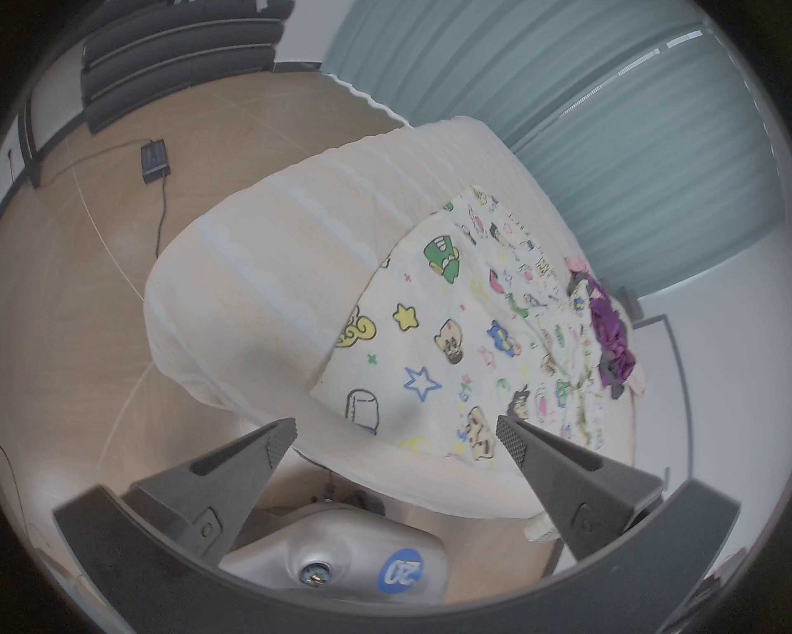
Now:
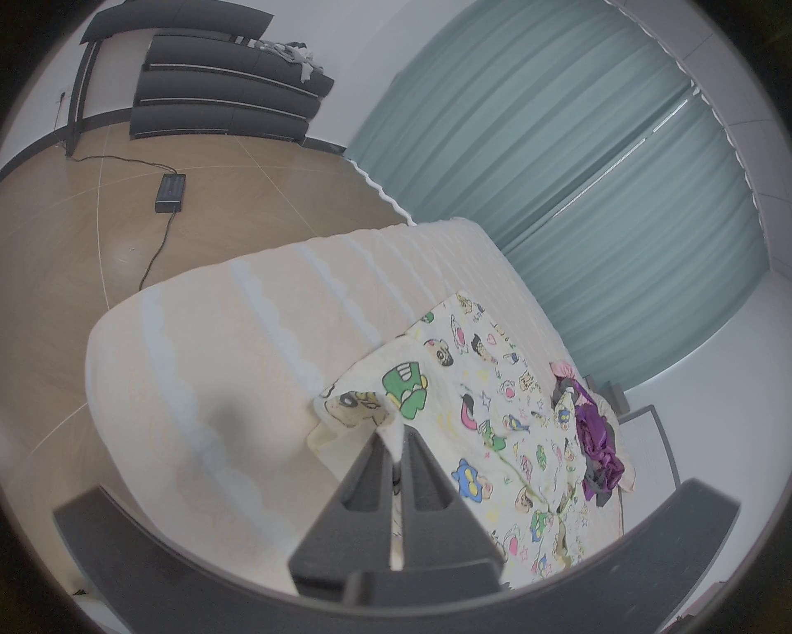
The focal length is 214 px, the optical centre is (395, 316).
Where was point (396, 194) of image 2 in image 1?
[387, 100]
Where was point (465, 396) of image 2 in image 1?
[491, 270]
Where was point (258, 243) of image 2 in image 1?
[258, 179]
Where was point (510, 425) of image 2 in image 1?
[530, 302]
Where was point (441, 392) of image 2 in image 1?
[471, 261]
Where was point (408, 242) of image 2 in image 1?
[417, 142]
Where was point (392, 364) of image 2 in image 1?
[429, 238]
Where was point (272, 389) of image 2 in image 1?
[339, 264]
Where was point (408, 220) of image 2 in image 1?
[406, 125]
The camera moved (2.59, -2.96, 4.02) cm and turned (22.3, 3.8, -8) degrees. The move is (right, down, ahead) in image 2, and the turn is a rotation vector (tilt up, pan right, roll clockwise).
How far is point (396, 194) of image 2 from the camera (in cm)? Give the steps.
In image 1: (387, 100)
Lens distortion: too large to triangulate
Estimated depth ≈ 172.6 cm
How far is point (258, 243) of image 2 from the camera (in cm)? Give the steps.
In image 1: (258, 179)
Lens distortion: too large to triangulate
Estimated depth ≈ 67.2 cm
